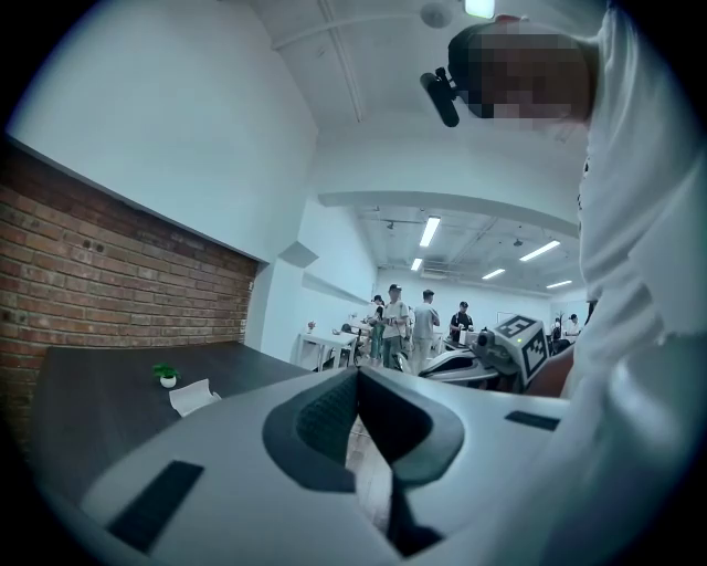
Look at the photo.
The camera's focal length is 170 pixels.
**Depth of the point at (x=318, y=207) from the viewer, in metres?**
Relative to the camera, the point at (x=318, y=207) sits at a depth of 1.442 m.

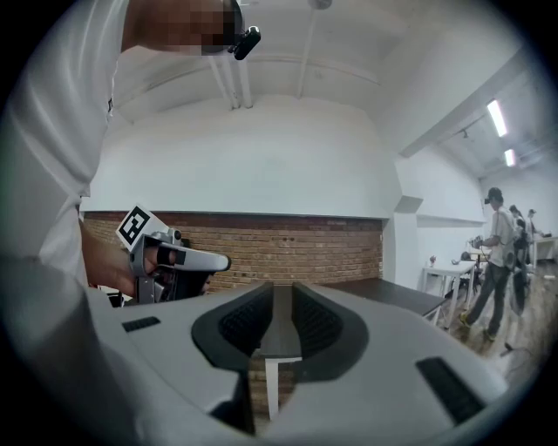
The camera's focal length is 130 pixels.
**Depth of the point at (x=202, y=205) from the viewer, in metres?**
Relative to the camera, the point at (x=202, y=205) sits at a depth of 1.121 m.

